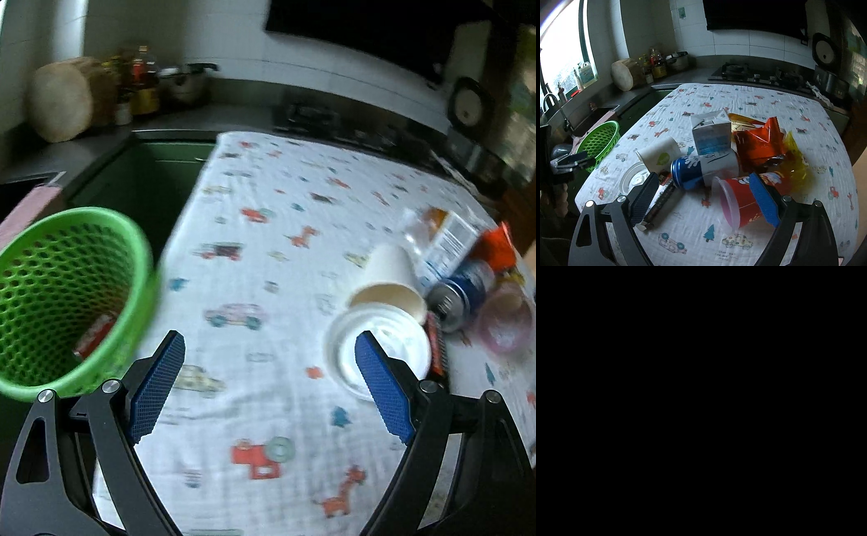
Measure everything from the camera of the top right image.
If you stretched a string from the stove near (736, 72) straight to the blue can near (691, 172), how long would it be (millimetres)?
848
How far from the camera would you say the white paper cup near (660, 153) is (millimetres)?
238
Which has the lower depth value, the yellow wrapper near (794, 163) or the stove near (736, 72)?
yellow wrapper
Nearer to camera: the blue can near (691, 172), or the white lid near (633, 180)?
blue can
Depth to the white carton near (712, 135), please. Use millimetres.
204
